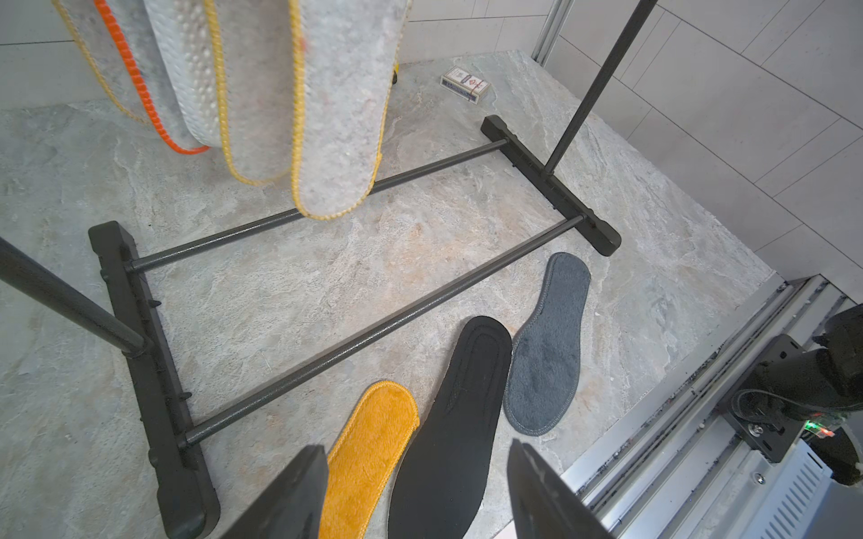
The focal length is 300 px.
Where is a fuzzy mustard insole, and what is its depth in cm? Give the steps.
Pixel: (366, 452)
Opposite edges: (332, 448), (389, 476)
Size in the image = √((389 - 332)² + (476 - 448)²) = 64 px
Physical size ≈ 5.6 cm
Distance from the camera = focal length × physical size / size in the image = 300 × 5.6 / 64 = 26.2 cm
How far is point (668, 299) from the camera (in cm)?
45.0
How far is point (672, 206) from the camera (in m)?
0.571
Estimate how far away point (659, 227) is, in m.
0.532
